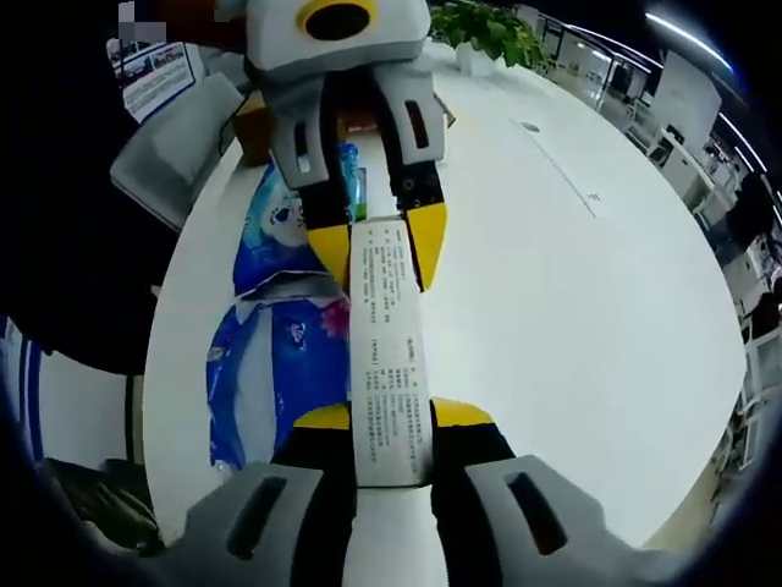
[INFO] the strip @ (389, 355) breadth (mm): 28
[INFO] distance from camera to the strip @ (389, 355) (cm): 9.5
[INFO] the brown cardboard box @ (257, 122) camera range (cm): 25.6
